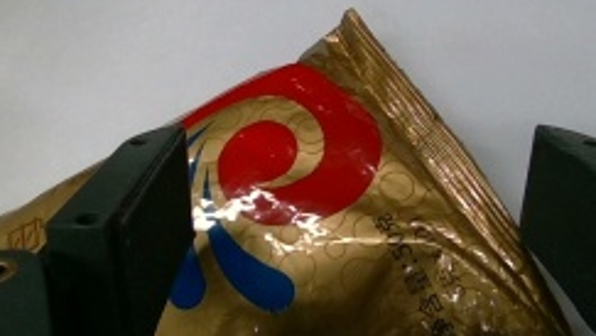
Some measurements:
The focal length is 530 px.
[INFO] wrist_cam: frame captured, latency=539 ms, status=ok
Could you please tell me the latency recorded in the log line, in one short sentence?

The recorded latency is 539 ms.

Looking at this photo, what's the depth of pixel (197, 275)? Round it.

9 centimeters.

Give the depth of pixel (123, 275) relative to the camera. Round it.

7 centimeters.

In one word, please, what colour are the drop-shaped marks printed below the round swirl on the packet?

Blue

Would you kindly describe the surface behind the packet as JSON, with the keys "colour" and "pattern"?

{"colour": "pale grey", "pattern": "plain"}

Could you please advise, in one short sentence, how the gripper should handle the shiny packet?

Please grip it gently and avoid squeezing hard, so the packet doesn't burst or tear.

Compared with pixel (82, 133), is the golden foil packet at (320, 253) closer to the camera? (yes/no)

Yes.

